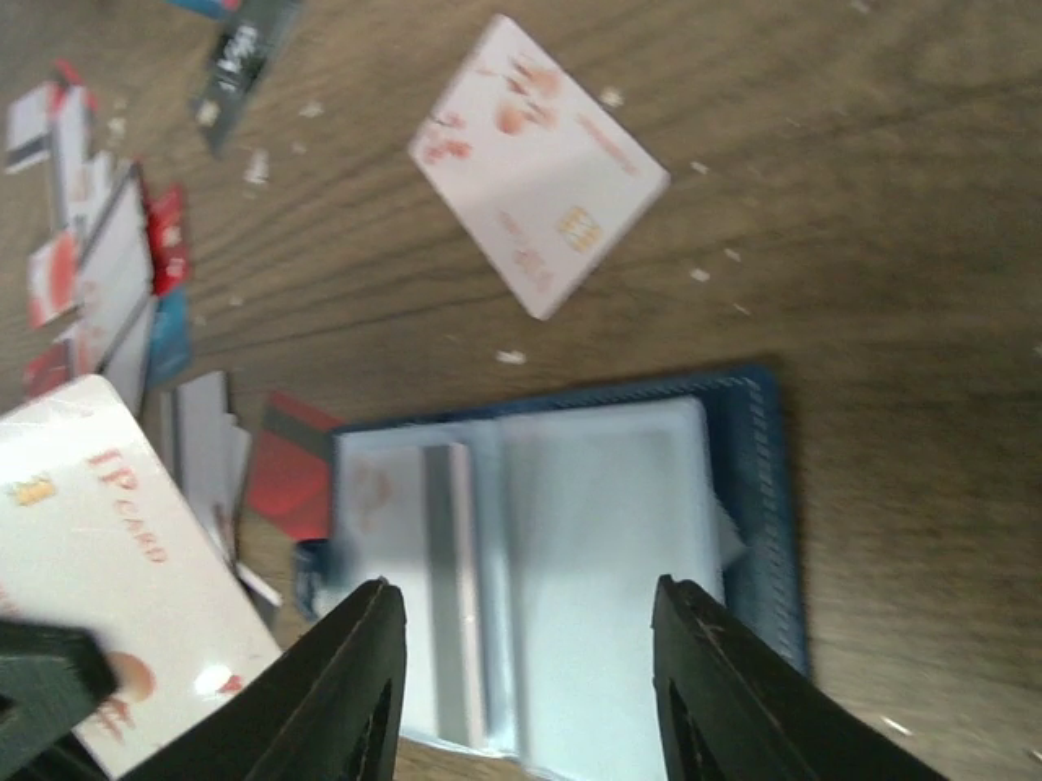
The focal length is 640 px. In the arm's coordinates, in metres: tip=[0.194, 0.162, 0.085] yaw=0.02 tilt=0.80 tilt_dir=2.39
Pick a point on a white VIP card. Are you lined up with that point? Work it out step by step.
White VIP card: pixel (541, 174)
Where the gripper would land if lowered vertically: (685, 563)
Gap right in the picture: about -0.047 m
Gap up in the picture: about 0.106 m
Picture right, in the arm's axes = (cos(yaw), sin(yaw)) = (cos(0.02), sin(0.02)) = (1.000, 0.020)
Picture up, in the arm's axes = (-sin(yaw), cos(yaw)) = (-0.020, 1.000)
Move = gap right * picture right + gap up * picture up = -0.047 * (1.000, 0.020) + 0.106 * (-0.020, 1.000) = (-0.049, 0.105) m
Goal = tip + move = (0.194, 0.162) + (-0.049, 0.105) = (0.145, 0.267) m
Length of the move = sqrt((-0.049)^2 + 0.105^2) = 0.116 m
Lined up (within 0.02 m)? 0.116 >= 0.02, so no
